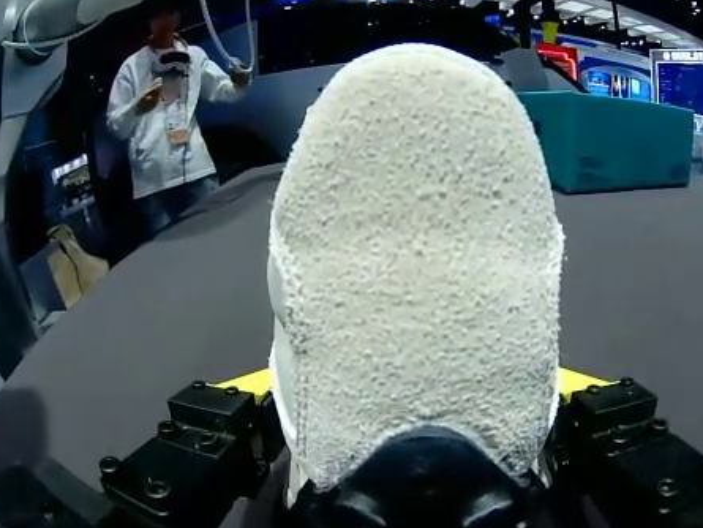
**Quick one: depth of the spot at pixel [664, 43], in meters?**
3.225

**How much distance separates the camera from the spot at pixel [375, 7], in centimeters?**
209.8

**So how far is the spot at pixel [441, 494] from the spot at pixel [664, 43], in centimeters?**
800.5

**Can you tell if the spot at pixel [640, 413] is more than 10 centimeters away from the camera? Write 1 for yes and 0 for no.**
0

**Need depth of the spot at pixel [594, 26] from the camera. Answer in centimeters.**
354.5

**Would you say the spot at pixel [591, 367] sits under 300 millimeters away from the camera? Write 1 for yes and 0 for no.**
1

